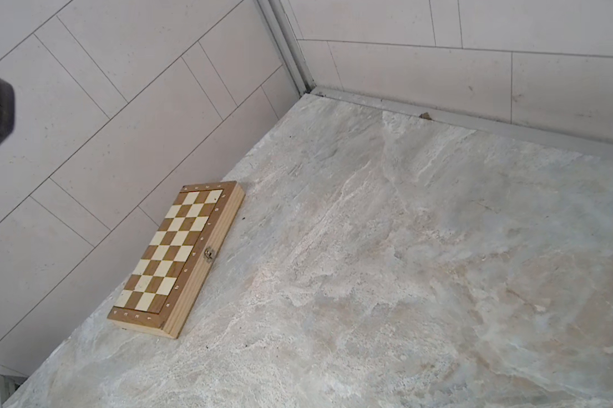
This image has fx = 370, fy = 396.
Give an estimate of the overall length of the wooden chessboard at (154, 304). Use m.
It's about 0.239 metres long.
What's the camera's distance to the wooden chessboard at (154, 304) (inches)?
Approximately 19.9 inches.
